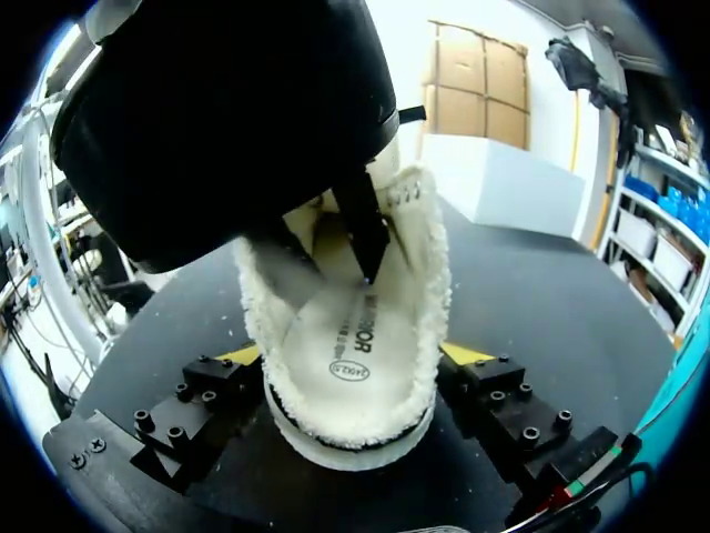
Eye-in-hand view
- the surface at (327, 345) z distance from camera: 9 centimeters.
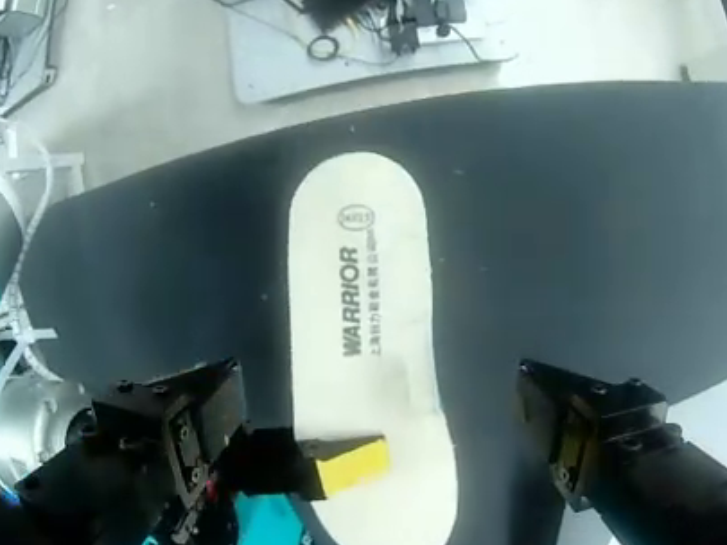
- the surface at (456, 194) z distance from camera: 32 centimeters.
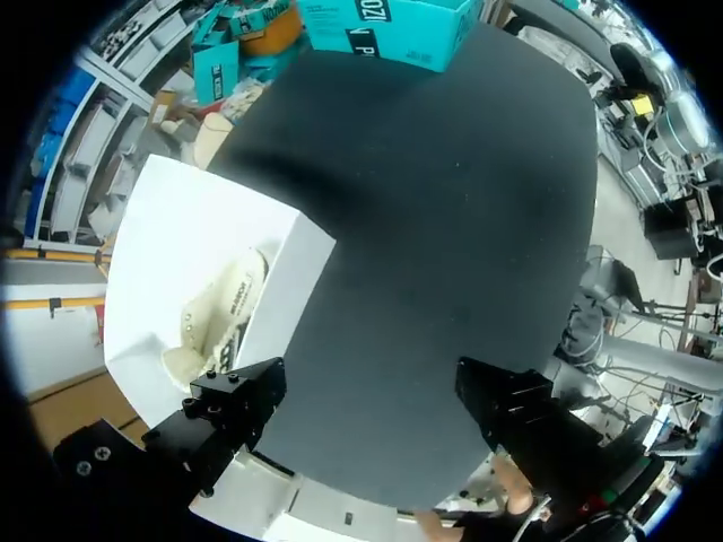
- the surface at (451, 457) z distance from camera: 26 centimeters.
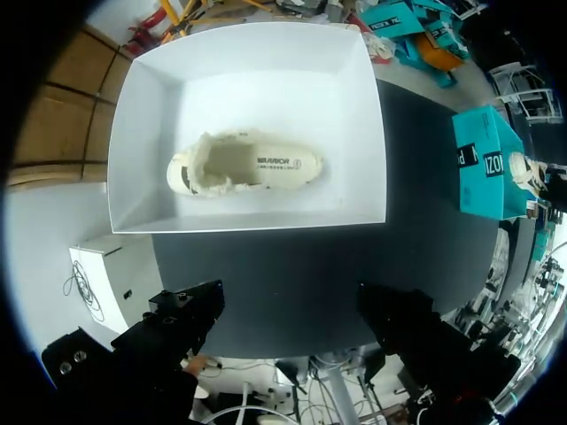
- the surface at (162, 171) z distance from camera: 31 centimeters.
